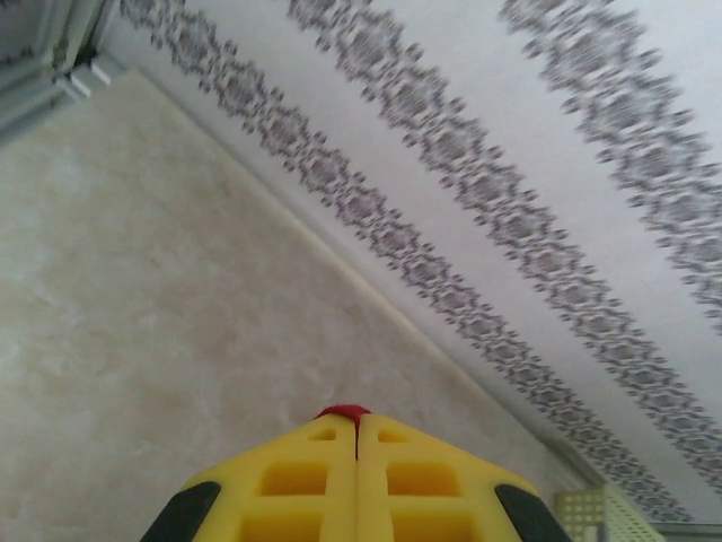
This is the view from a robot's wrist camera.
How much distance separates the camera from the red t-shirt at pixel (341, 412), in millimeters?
91 mm
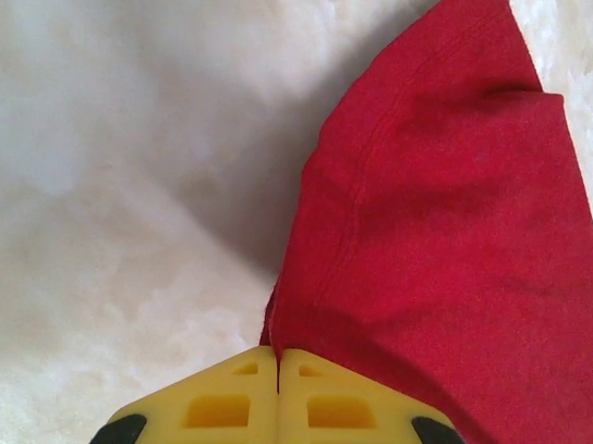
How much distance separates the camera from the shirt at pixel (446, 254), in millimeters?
214 mm
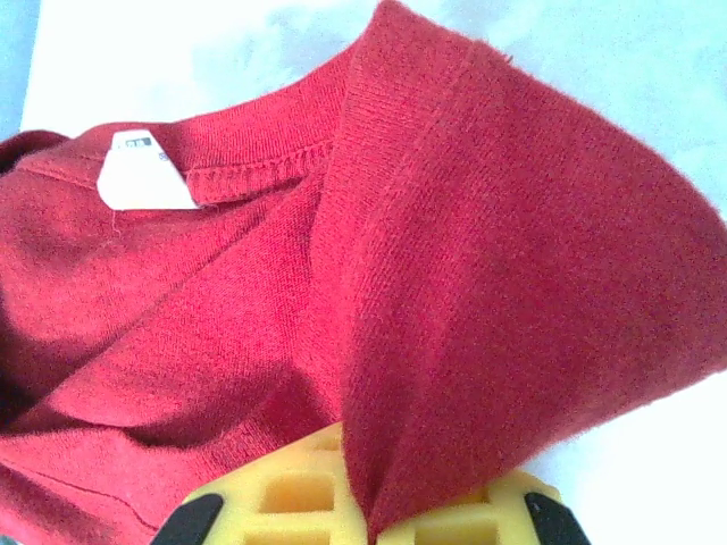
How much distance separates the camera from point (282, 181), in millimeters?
120 mm
